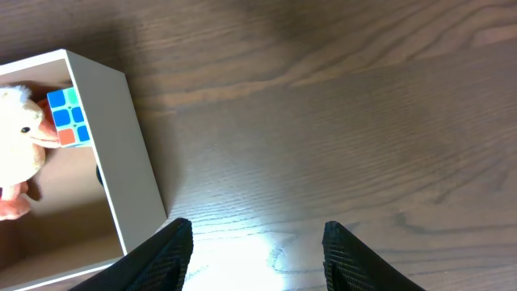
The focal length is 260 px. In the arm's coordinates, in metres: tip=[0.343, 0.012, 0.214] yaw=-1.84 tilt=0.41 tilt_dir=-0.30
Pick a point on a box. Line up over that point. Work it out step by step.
Box: pixel (121, 153)
Going straight down, the gripper lands at: (254, 169)
Gap right in the picture ≈ -0.128 m
Gap up in the picture ≈ 0.022 m
Picture right, in the arm's axes = (cos(yaw), sin(yaw)) = (cos(-1.84), sin(-1.84)) = (-0.266, -0.964)
Picture up, in the arm's axes = (-sin(yaw), cos(yaw)) = (0.964, -0.266)
Move = gap right × picture right + gap up × picture up = -0.128 × (-0.266, -0.964) + 0.022 × (0.964, -0.266) = (0.055, 0.118) m
New position = tip + move = (0.343, 0.012) + (0.055, 0.118) = (0.398, 0.130) m
Length of the move = √(0.055² + 0.118²) = 0.130 m
Lined up already (within 0.02 m)? 0.130 ≥ 0.02, so no
